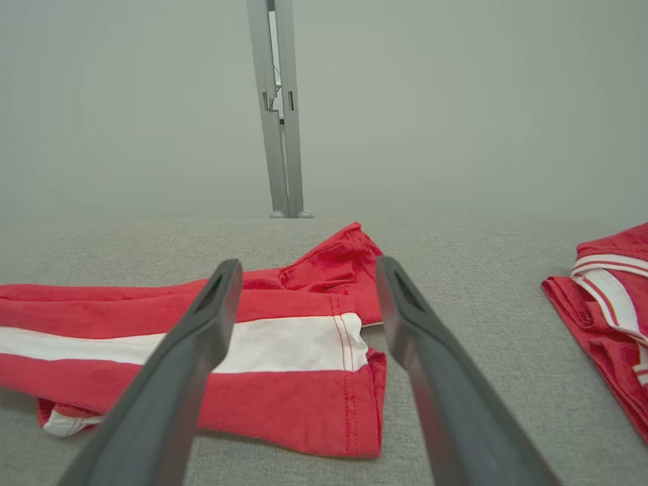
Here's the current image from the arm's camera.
**Question:** Camera distance of point 350,252?
**Answer:** About 12.8 in

**Question:** So how far away from us is point 298,309 in this picture?
**Answer:** About 9.5 in

**Question:** How far is point 445,395 away from point 75,300?
**Answer:** About 11.0 in

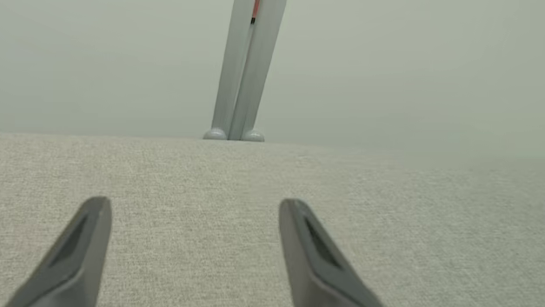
**Question:** Camera distance of point 127,42?
**Answer:** About 23.4 in

**Question:** So how far away from us is point 200,19 in this picture?
**Answer:** About 24.3 in

**Question:** How far is point 127,42 away from point 121,213?
**Answer:** About 16.2 in

